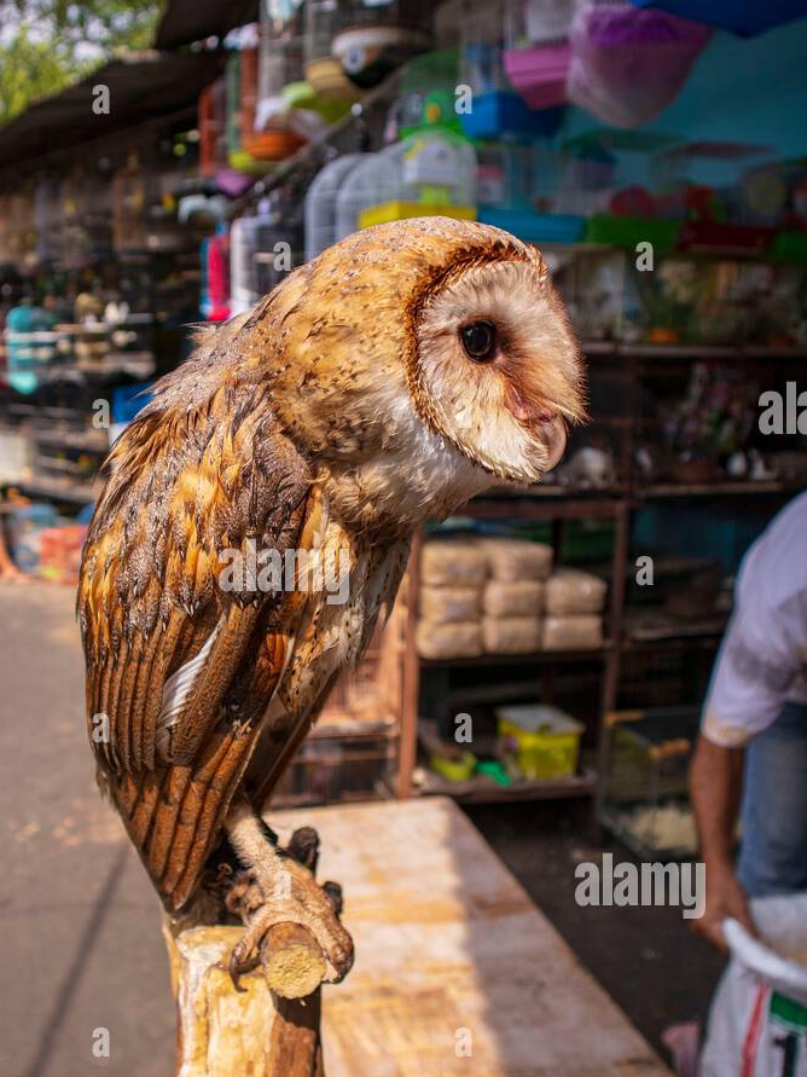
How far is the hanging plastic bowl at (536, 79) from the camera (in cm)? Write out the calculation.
Opposite edges: (537, 43), (537, 109)
Actual span ~ 23.9 cm
Span in the image = 109 - 43 = 66 px
Focal length ~ 1010 px
Depth = focal length * actual span / span in the image = 1010 * 23.9 / 66 = 365.7 cm
